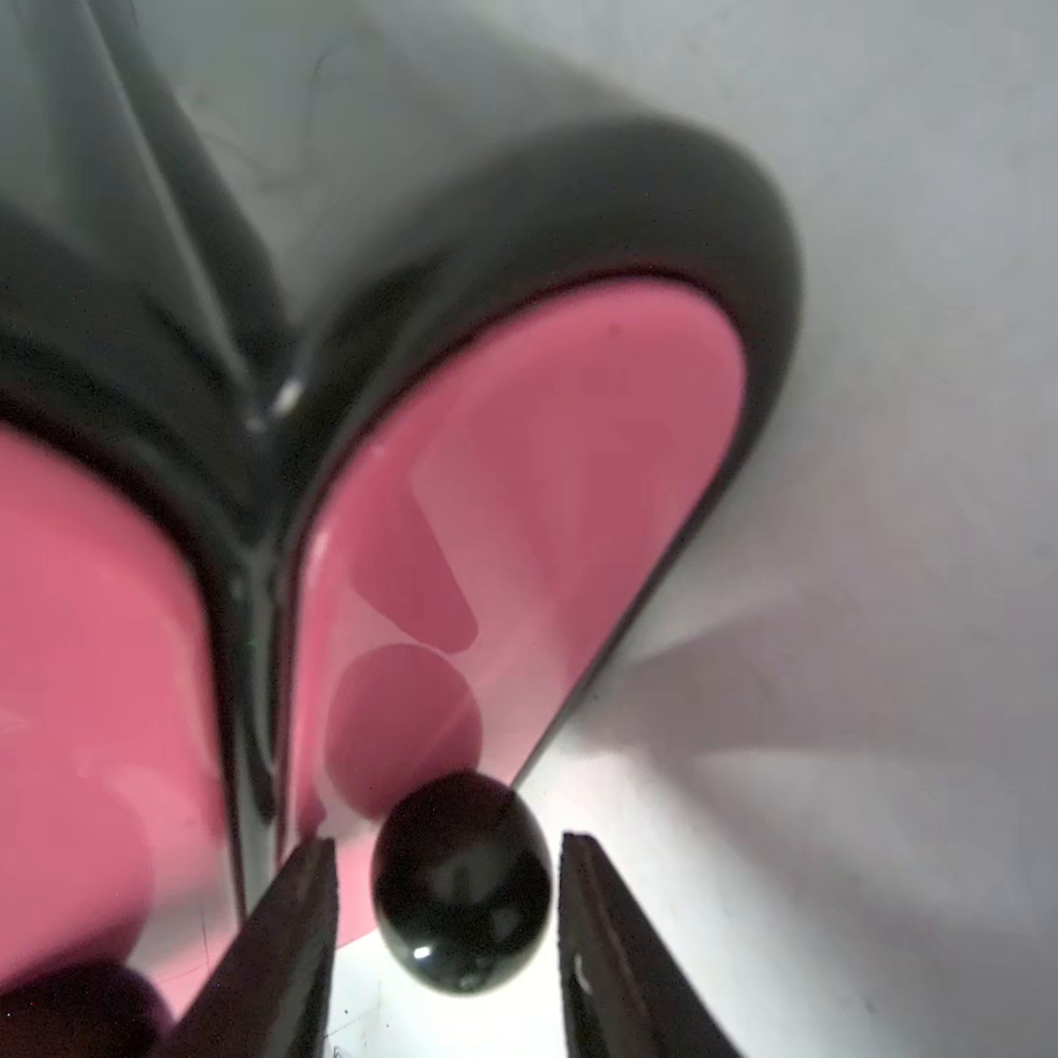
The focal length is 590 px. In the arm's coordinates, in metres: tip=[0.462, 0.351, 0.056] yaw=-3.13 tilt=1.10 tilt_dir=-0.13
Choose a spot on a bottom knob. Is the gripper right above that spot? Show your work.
Bottom knob: at (459, 903)
Going straight down, the gripper lands at: (452, 868)
Offset right in the image ≈ 0.007 m
Offset up in the image ≈ 0.002 m
Image right, in the arm's axes = (cos(yaw), sin(yaw)) = (cos(-3.13), sin(-3.13)) = (-1.000, -0.012)
Image up, in the arm's axes = (-sin(yaw), cos(yaw)) = (0.012, -1.000)
Move = offset right × image right + offset up × image up = 0.007 × (-1.000, -0.012) + 0.002 × (0.012, -1.000) = (-0.007, -0.002) m
Goal = tip + move = (0.462, 0.351) + (-0.007, -0.002) = (0.455, 0.349) m
Length of the move = √((-0.007)² + (-0.002)²) = 0.007 m
Lined up (within 0.02 m)? 0.007 < 0.02, so yes
